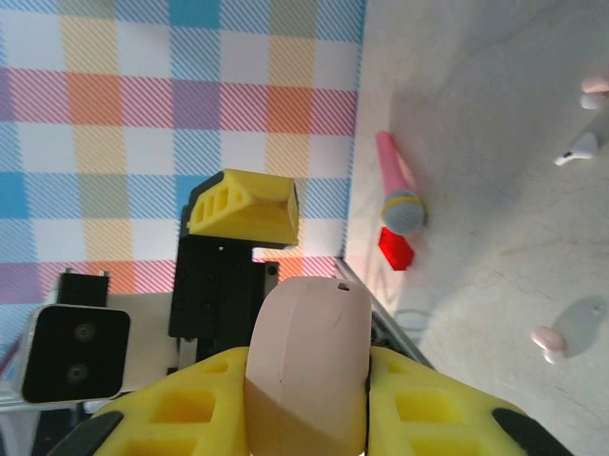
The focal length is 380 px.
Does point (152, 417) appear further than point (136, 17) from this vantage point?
No

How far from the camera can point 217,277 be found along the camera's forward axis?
0.691 ft

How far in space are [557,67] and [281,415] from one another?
32.1 centimetres

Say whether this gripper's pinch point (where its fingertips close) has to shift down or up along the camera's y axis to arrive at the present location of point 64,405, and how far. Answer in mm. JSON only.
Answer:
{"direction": "down", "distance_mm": 46}

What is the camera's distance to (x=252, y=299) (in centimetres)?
21.6

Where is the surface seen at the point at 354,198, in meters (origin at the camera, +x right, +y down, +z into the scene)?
(0.104, -0.060, 0.713)

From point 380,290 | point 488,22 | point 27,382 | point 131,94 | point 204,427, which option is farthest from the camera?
point 131,94

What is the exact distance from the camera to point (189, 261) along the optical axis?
0.684 ft

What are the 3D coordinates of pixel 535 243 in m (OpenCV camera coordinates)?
(0.188, 0.011, 0.296)

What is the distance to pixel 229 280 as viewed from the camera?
21.2cm

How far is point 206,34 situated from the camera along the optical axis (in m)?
0.662

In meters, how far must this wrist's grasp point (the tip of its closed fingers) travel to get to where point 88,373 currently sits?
0.127

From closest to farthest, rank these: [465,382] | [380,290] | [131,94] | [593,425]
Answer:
[593,425], [465,382], [380,290], [131,94]

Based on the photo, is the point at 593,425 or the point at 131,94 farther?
the point at 131,94

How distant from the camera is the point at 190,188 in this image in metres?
0.732

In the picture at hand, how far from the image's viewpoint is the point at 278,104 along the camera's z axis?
71.9 centimetres

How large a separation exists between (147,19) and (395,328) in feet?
2.148

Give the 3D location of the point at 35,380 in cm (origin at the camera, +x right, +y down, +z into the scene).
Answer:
(-11.1, 6.4, 15.6)

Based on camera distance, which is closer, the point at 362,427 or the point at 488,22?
the point at 362,427

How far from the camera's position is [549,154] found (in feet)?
0.926

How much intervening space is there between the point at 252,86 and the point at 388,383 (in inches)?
27.69

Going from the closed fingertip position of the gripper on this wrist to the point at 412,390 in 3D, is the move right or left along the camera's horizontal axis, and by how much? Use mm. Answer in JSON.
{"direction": "right", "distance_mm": 19}

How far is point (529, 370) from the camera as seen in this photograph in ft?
0.991

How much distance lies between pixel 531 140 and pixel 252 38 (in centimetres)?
54.3

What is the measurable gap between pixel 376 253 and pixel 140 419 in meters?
0.566

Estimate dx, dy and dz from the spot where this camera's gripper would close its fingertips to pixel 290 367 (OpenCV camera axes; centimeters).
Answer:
(-0.3, -0.7, -1.6)

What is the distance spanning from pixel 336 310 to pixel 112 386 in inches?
5.61
